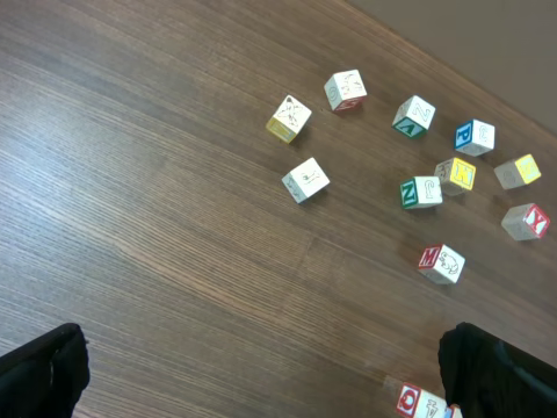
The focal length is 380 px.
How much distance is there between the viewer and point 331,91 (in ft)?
1.337

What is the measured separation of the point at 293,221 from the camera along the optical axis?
0.379m

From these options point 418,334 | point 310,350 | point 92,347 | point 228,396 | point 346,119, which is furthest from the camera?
point 346,119

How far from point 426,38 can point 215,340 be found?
42.2 cm

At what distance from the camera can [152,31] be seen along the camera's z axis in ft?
1.241

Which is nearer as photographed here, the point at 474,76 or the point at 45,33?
the point at 45,33

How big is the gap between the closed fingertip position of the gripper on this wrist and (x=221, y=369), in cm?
26.6

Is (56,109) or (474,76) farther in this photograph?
(474,76)

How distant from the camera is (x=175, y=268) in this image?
339 mm

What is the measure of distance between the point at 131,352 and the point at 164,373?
0.033 m

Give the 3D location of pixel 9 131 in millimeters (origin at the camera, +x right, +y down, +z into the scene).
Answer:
(-235, -68, 322)

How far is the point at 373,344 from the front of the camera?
0.377m

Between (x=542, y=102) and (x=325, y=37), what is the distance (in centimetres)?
28.8

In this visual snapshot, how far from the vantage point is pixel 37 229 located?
31.3 centimetres

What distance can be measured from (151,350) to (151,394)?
0.117 feet

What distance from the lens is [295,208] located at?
1.257 feet

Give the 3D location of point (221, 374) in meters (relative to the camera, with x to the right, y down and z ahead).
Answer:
(-0.051, 0.147, 0.332)

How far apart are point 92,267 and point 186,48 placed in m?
0.235

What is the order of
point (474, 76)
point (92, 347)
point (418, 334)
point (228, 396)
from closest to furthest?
point (92, 347) → point (228, 396) → point (418, 334) → point (474, 76)

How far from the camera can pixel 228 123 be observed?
14.99 inches

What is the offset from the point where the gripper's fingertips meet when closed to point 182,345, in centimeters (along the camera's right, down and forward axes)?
(-8.1, 8.6, 23.3)

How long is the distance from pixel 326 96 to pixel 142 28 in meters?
0.204

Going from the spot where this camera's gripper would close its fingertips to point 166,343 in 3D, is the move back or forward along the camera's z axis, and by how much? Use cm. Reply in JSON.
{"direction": "forward", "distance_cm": 22.9}

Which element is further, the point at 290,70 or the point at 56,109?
the point at 290,70

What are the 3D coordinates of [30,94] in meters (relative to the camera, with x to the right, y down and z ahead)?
(-0.224, -0.103, 0.333)

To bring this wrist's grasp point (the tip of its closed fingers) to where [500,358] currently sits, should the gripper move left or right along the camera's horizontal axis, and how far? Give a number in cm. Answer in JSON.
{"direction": "right", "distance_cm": 4.8}

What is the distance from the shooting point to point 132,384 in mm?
311
